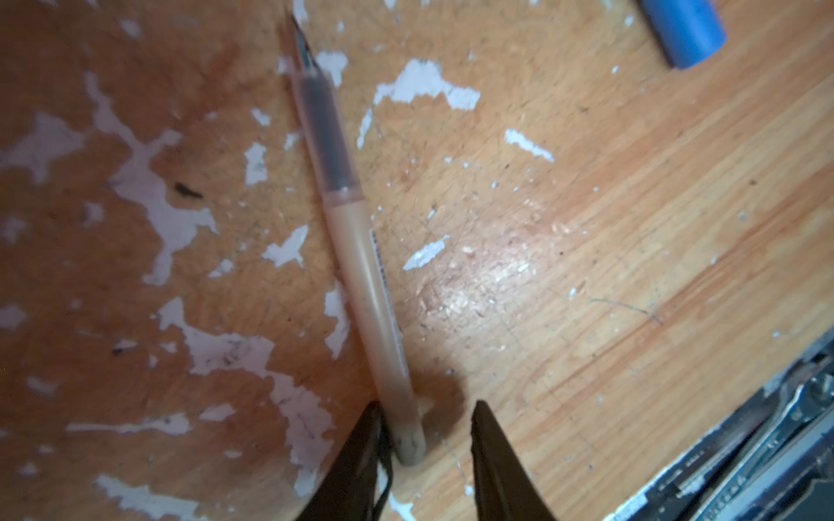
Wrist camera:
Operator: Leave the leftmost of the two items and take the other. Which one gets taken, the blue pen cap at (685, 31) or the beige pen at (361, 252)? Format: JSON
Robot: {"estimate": "the blue pen cap"}
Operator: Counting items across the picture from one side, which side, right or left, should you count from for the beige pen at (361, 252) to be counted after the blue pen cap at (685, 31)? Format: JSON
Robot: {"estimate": "right"}
